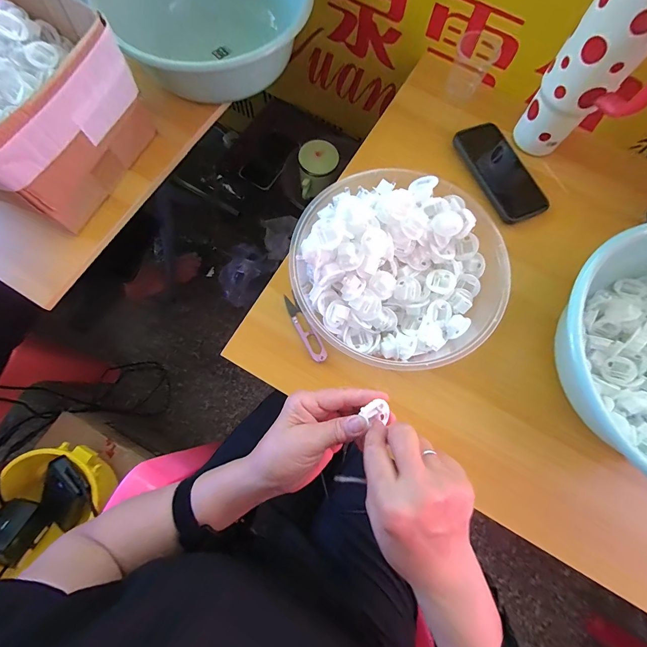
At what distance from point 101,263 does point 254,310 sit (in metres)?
0.56

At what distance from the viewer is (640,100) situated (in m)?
0.38

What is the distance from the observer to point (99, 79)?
0.39 metres

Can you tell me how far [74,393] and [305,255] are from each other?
871 mm

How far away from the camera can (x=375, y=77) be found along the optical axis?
65.9cm

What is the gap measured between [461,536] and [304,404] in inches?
6.28

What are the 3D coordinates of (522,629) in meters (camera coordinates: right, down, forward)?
(0.481, 0.739, 0.807)

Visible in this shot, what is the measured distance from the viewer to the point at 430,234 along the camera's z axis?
389 mm

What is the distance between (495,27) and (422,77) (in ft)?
0.37

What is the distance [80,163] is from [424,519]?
528mm

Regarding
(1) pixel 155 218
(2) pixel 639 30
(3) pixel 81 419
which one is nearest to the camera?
(2) pixel 639 30

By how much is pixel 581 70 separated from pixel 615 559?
2.043 ft

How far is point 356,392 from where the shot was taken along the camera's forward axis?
12.35 inches

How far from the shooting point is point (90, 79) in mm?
384

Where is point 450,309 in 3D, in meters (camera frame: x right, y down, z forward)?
(0.152, -0.016, 0.402)

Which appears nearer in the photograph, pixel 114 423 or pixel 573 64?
pixel 573 64

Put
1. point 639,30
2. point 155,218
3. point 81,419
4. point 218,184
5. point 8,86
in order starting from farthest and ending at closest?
point 218,184, point 155,218, point 81,419, point 8,86, point 639,30

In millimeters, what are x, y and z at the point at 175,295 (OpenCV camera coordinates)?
(-415, -79, 949)

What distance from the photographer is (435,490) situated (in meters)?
0.23

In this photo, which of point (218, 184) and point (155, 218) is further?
point (218, 184)

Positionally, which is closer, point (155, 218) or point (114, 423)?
point (114, 423)

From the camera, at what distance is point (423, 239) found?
0.39m

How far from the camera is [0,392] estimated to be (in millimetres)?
606
